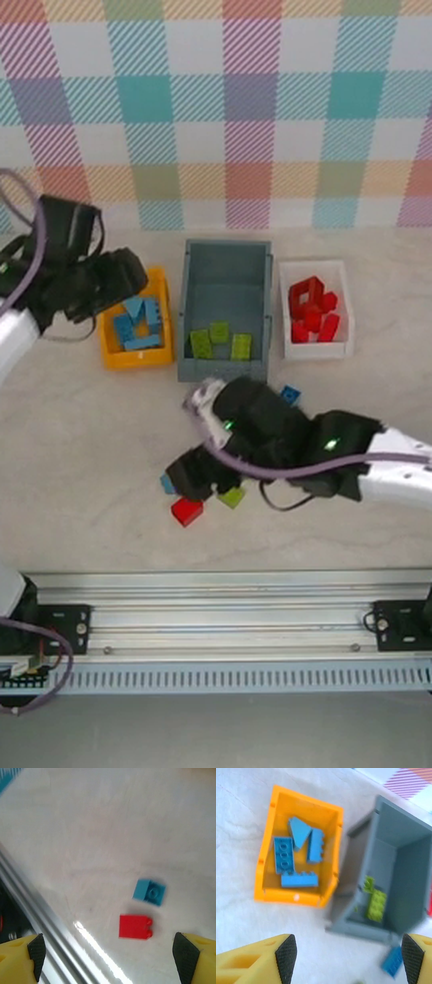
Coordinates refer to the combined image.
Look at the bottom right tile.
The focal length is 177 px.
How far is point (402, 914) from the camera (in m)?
0.370
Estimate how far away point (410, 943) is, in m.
0.081
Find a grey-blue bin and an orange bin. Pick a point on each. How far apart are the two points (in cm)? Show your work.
Grey-blue bin: pixel (354, 876), depth ≈ 29.3 cm
Orange bin: pixel (296, 898), depth ≈ 29.7 cm
Difference across the image ≈ 10.5 cm
Depth difference = 29.7 - 29.3 = 0.4 cm
Distance = sqrt(difference across the image^2 + depth difference^2) = sqrt(10.5^2 + 0.4^2) = 10.5 cm
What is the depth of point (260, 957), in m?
0.066
